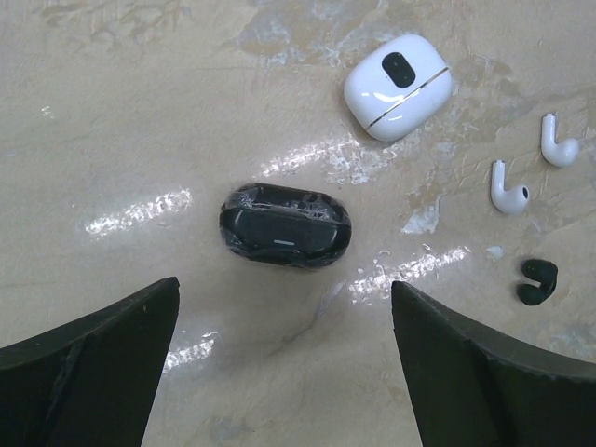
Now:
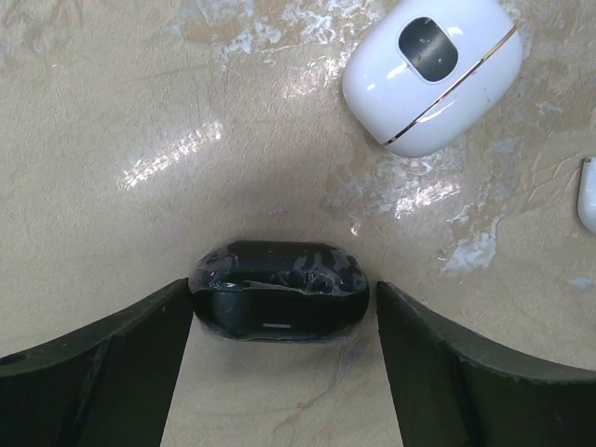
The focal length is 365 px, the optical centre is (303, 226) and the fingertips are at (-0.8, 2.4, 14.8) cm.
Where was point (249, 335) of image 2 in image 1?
[261, 249]
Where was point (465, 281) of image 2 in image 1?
[417, 241]
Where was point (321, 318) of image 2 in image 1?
[318, 239]
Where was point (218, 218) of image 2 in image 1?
[243, 172]
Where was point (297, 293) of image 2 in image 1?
[303, 216]
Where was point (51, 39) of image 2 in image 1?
[150, 35]
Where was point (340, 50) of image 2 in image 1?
[342, 72]
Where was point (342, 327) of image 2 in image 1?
[331, 251]
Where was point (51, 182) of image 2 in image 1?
[121, 130]
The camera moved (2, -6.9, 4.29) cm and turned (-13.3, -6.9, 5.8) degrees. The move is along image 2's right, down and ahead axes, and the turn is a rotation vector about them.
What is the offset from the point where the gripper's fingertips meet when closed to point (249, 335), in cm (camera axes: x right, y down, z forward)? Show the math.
Match in image 1: (261, 249)
Lens distortion: small
Without the rotation = (261, 249) rotated by (13.3, 6.9, -5.8) degrees = (303, 166)
Shift in y = 166 - 335 = -169 px
Pixels from centre = 166 - 226 = -60 px
Depth = (focal length · move down - pixels from centre · move ahead) / shift = (365 · (-6.9) - (-60) · 4.29) / (-169) = (-2518.5 - (-257.4)) / (-169) = -2261.1 / (-169) = 13.4 cm
Right of the camera = (x - centre x) · depth / focal length = (249 - 303) · 13.4 / 365 = -2.0 cm
Down from the camera = (y - centre y) · depth / focal length = (335 - 226) · 13.4 / 365 = 4.0 cm
From the fingertips = (right, down, depth) - fingertips = (-2.0, 4.0, 13.4) - (-0.8, 2.4, 14.8) = (-1.2, 1.6, -1.4) cm
Would the fingertips close on that exact spot? yes
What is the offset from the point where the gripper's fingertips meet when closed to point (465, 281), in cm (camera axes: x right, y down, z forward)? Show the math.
Match in image 1: (417, 241)
Lens distortion: small
Without the rotation = (417, 241) rotated by (13.3, 6.9, -5.8) degrees = (467, 139)
Shift in y = 139 - 281 = -142 px
Pixels from centre = 139 - 226 = -87 px
Depth = (focal length · move down - pixels from centre · move ahead) / shift = (365 · (-6.9) - (-87) · 4.29) / (-142) = (-2518.5 - (-373.23)) / (-142) = -2145.27 / (-142) = 15.1 cm
Right of the camera = (x - centre x) · depth / focal length = (465 - 303) · 15.1 / 365 = 6.7 cm
Down from the camera = (y - centre y) · depth / focal length = (281 - 226) · 15.1 / 365 = 2.3 cm
From the fingertips = (right, down, depth) - fingertips = (6.7, 2.3, 15.1) - (-0.8, 2.4, 14.8) = (7.5, -0.1, 0.3) cm
Would the fingertips close on that exact spot? no
